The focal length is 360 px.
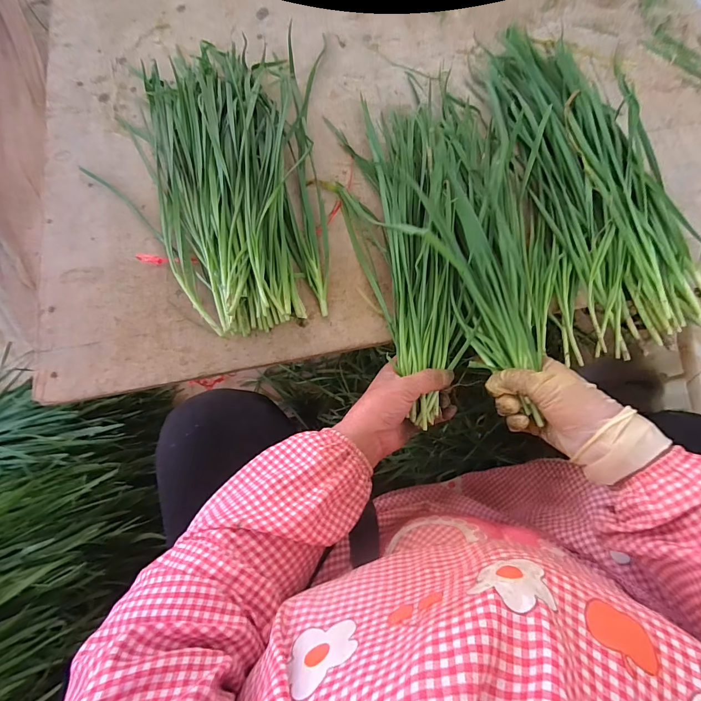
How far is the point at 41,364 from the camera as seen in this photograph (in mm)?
404

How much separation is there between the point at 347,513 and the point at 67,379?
338 millimetres

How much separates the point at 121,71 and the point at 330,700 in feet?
2.345

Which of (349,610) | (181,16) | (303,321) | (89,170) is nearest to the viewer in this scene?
(349,610)

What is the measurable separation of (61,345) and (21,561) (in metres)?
0.282

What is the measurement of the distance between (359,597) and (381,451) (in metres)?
0.126

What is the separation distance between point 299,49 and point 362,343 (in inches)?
17.13

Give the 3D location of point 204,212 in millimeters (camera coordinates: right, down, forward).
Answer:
(-162, -154, 407)

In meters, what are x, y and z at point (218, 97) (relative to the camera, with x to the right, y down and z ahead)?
(-0.164, -0.313, 0.451)

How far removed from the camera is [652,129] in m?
0.457

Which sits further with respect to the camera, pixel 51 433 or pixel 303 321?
pixel 51 433

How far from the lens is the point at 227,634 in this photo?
0.747ft

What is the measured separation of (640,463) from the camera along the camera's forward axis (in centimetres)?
26.8

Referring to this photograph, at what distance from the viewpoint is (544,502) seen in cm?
41.1

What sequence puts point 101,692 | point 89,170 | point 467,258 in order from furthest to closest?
point 89,170
point 467,258
point 101,692

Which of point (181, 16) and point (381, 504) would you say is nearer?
point (381, 504)

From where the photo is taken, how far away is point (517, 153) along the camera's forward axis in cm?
44.4

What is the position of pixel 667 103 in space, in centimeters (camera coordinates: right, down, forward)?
(40.4, -31.5, 46.5)

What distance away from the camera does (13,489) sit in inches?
21.55

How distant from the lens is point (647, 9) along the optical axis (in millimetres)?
500

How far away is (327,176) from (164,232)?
0.677 ft

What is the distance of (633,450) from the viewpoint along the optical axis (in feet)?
0.888

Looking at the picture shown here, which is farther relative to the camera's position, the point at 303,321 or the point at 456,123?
the point at 456,123
